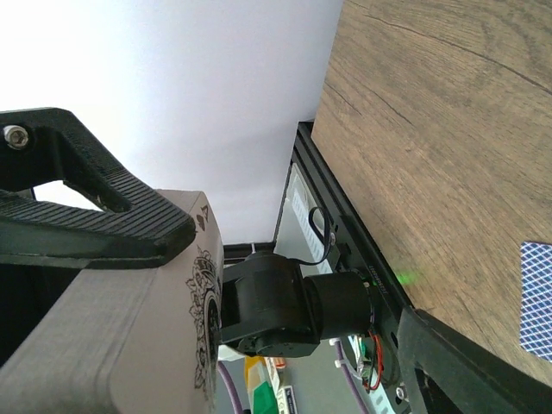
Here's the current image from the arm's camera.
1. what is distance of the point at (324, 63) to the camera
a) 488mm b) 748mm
a
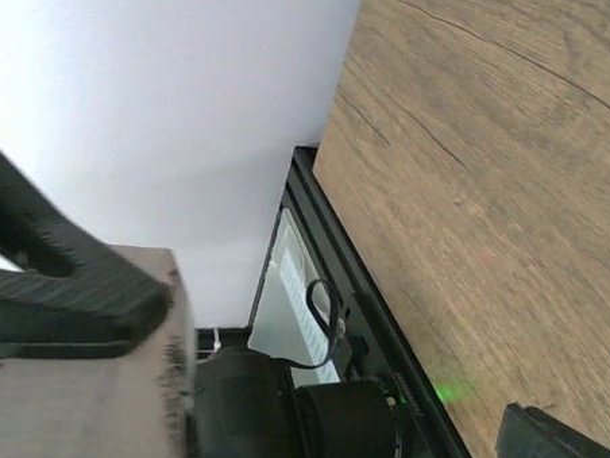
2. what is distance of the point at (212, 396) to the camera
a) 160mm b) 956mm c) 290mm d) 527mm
c
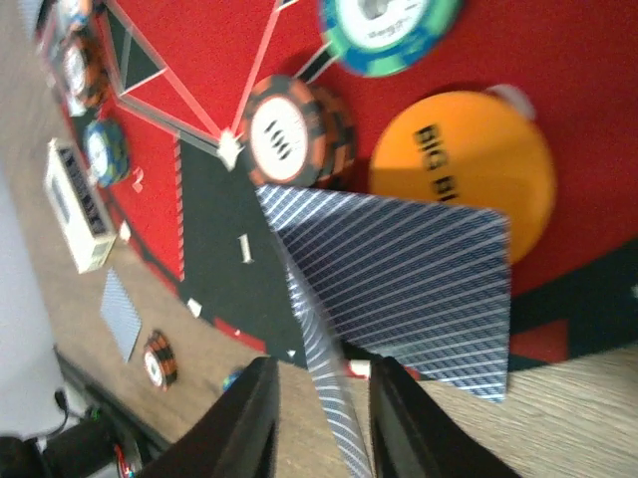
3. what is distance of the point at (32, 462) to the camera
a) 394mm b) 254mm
a
